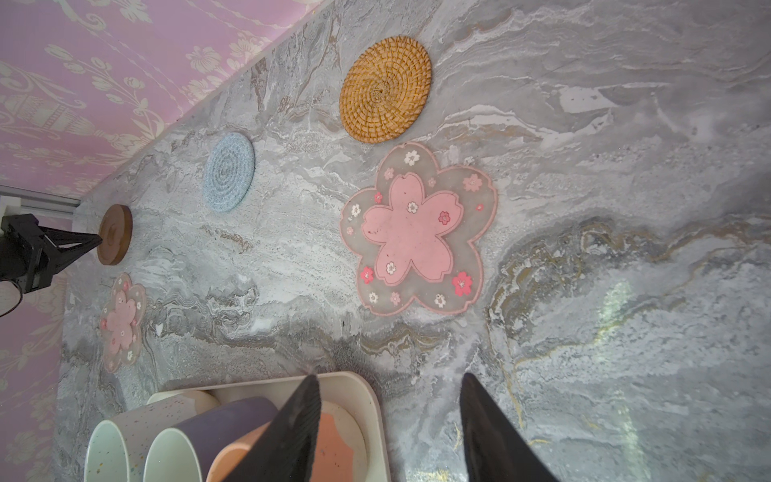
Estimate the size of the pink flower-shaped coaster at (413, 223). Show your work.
True size ≈ 14.0 cm
Edges: (400, 311), (430, 152)
Size in the image = √((430 − 400)² + (311 − 152)²) = 162 px
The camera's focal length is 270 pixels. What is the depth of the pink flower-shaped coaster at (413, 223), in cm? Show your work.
Depth = focal length × true size ÷ size in the image = 270 × 14.0 ÷ 162 = 23.3 cm
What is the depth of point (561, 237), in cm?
19.8
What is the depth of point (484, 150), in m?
0.231
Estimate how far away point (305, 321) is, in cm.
29.2
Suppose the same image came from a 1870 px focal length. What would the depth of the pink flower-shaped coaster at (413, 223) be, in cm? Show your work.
Depth = focal length × true size ÷ size in the image = 1870 × 14.0 ÷ 162 = 161.6 cm
